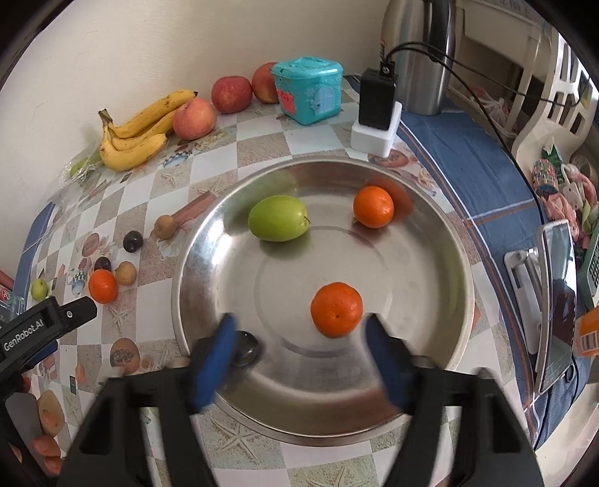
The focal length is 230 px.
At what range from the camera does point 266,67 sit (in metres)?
0.287

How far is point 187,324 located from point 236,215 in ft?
0.350

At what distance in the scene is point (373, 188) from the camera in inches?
7.29

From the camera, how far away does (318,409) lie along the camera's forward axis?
13.5 cm

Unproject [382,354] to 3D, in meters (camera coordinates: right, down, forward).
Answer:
(0.034, 0.040, 0.084)

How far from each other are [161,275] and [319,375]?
180 millimetres

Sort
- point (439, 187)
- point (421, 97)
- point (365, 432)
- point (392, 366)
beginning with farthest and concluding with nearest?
point (421, 97)
point (439, 187)
point (365, 432)
point (392, 366)

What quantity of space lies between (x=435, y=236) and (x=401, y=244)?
0.033 m

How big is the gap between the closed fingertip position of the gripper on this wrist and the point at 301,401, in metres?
0.068

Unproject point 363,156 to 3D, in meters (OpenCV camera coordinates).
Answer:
(0.078, -0.121, 0.248)

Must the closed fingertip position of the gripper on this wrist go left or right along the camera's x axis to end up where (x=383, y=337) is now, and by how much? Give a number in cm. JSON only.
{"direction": "right", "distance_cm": 3.5}

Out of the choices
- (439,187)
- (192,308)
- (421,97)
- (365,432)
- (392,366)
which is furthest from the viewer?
(421,97)

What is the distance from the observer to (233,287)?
0.192 m

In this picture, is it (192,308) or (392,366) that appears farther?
(192,308)

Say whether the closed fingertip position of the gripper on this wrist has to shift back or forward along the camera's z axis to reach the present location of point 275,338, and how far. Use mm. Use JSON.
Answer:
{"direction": "forward", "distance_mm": 42}

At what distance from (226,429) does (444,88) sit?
0.532m

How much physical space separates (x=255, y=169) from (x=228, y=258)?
4.54 inches

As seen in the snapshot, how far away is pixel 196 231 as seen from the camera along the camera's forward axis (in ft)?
0.603

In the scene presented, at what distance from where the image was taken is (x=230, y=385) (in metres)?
0.139

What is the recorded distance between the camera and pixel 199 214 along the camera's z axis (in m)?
0.234

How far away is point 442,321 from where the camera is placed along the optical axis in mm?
145

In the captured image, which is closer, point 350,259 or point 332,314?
point 332,314

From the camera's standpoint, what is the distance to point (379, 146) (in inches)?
9.20

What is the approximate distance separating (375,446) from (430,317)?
0.111 metres

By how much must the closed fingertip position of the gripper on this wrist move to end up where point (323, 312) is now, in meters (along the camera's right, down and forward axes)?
(0.015, -0.001, 0.019)

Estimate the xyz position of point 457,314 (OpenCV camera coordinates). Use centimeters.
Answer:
(11.6, 4.1, 13.5)

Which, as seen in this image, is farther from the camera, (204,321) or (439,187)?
(439,187)
